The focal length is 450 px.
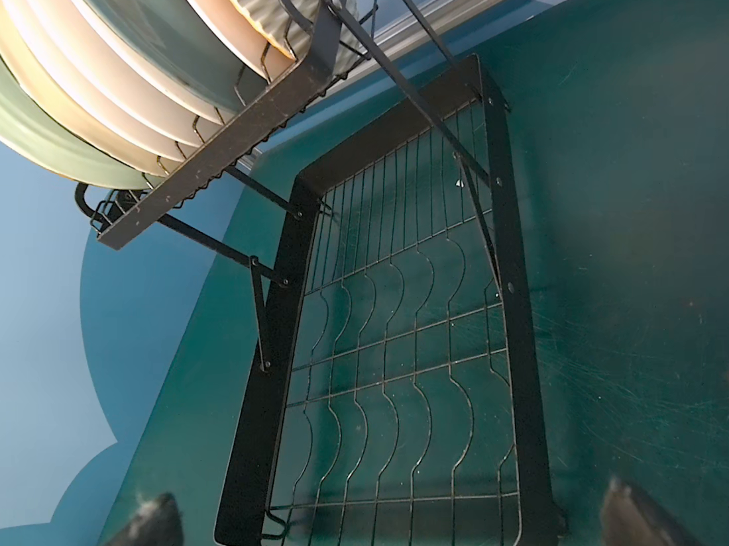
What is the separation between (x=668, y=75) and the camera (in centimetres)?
35.4

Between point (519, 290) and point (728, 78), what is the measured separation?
0.21 meters

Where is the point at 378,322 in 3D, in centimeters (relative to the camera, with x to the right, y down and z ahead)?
(1.6, 4.8, 46.9)

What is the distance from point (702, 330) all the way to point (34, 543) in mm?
901

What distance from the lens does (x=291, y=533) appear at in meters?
0.43

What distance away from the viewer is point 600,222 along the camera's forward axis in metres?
0.34

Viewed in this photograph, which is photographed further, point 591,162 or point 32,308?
point 32,308

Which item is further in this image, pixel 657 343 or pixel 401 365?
pixel 401 365

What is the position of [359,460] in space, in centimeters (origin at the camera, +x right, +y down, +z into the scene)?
(-0.3, 15.8, 40.8)

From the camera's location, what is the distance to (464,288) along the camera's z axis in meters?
0.41

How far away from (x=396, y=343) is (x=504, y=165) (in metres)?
0.18

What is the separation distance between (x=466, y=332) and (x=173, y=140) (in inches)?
10.50

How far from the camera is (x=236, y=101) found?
0.26 meters

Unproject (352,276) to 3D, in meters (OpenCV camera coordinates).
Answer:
(-0.013, 0.003, 0.535)

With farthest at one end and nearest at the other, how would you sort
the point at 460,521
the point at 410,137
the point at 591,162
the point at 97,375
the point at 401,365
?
1. the point at 97,375
2. the point at 410,137
3. the point at 401,365
4. the point at 591,162
5. the point at 460,521

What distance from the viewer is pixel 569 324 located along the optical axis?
1.074ft

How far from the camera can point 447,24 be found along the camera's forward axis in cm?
49.8

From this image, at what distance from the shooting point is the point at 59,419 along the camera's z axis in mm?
734

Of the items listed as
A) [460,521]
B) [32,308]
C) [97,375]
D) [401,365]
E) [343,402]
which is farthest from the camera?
[97,375]

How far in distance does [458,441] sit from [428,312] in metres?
0.12

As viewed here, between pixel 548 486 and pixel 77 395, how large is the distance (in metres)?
0.76

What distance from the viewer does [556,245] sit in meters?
0.36

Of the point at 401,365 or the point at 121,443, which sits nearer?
the point at 401,365
